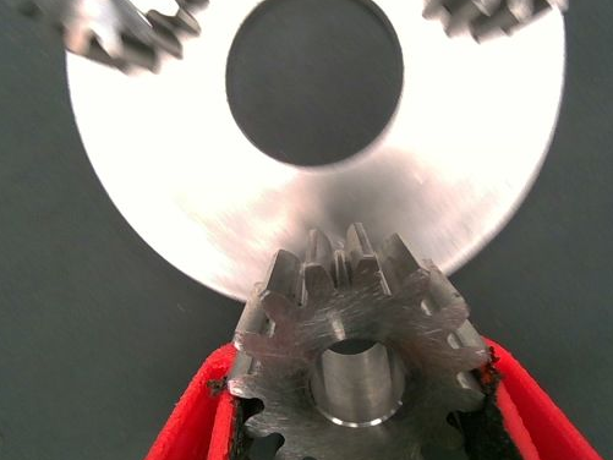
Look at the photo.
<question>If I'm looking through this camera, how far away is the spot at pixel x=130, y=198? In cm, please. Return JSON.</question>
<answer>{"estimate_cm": 14}</answer>
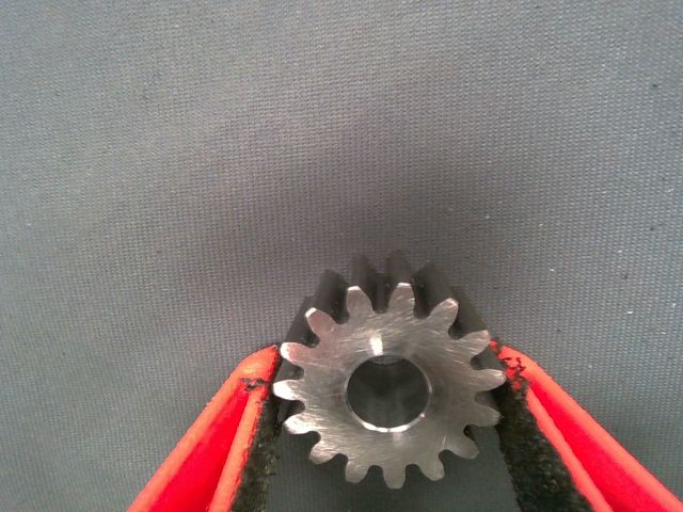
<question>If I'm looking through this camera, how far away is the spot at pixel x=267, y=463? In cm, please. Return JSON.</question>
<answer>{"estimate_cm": 8}</answer>
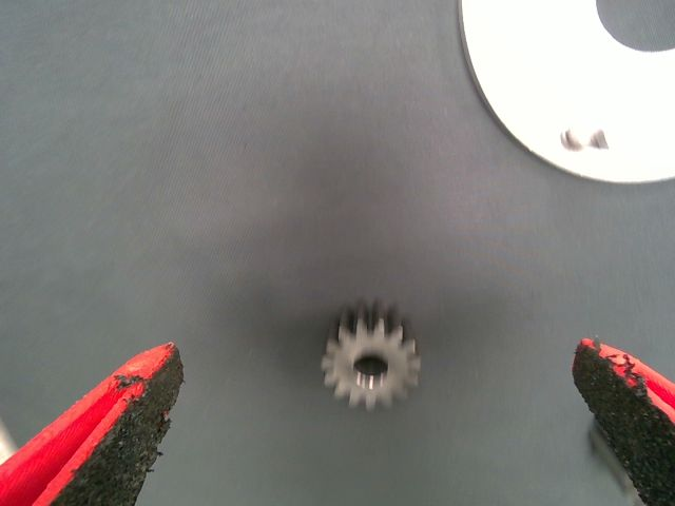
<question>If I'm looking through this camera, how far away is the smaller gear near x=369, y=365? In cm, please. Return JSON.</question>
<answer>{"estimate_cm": 18}</answer>
